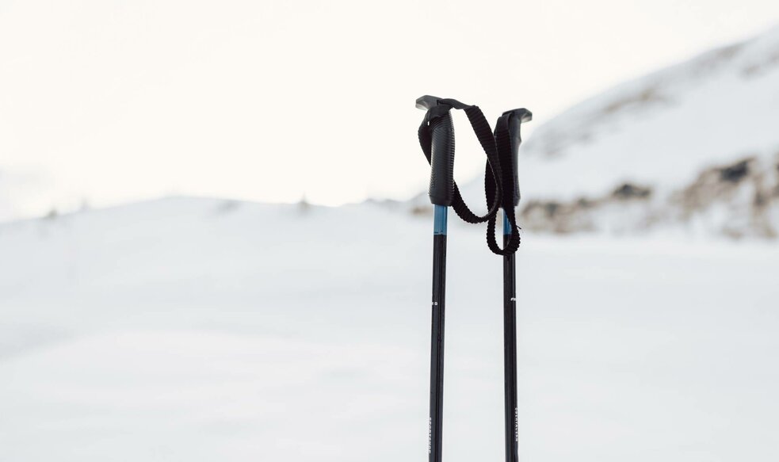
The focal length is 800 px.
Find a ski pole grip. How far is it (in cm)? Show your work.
Pixel: (440, 149)
Edge pixels: (435, 97), (444, 205)
Size in pixels = √((444 - 435)² + (205 - 97)²) = 108 px
Real size ≈ 13.7 cm
Distance = focal length × real size / size in pixels = 800 × 13.7 / 108 = 101.5 cm
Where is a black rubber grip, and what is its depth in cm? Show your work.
Pixel: (516, 143)
Edge pixels: (514, 206), (517, 109)
Size in pixels = √((517 - 514)² + (206 - 109)²) = 97 px
Real size ≈ 12.7 cm
Distance = focal length × real size / size in pixels = 800 × 12.7 / 97 = 104.7 cm
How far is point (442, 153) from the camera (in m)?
1.006
